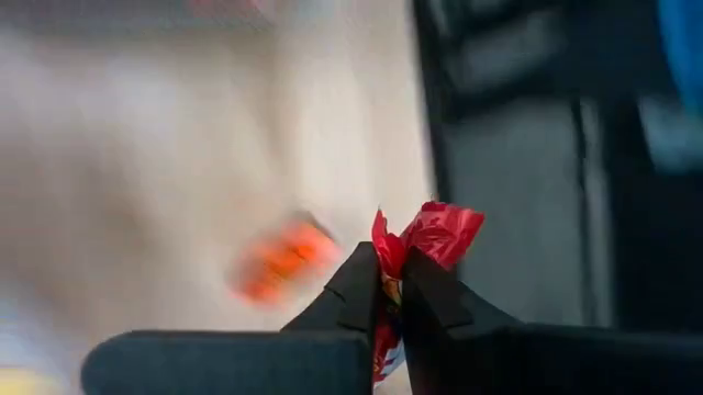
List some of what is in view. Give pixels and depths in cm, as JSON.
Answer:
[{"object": "single red candy packet", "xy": [433, 237], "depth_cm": 10.5}]

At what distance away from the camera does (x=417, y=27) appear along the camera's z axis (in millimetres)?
270

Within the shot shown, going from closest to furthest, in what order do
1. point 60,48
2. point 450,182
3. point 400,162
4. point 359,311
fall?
point 359,311, point 60,48, point 400,162, point 450,182

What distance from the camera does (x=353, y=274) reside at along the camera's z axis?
8.1cm

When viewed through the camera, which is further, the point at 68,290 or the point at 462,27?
the point at 462,27

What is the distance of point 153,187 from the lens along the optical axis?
202mm

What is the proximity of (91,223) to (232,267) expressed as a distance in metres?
0.079

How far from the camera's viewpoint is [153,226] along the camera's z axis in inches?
8.03

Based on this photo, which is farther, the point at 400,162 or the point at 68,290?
the point at 400,162

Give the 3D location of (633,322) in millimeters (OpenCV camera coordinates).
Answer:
(353, 154, 445)

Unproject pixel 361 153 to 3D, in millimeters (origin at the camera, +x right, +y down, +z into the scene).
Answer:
(6, -34, 258)

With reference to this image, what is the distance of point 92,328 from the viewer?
0.641ft

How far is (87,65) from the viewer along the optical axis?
0.184 metres

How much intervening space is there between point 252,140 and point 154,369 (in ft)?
0.662

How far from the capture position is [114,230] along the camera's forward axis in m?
0.196

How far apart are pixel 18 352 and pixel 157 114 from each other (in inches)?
5.63

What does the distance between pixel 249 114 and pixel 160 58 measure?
0.184ft

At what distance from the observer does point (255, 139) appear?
0.225m
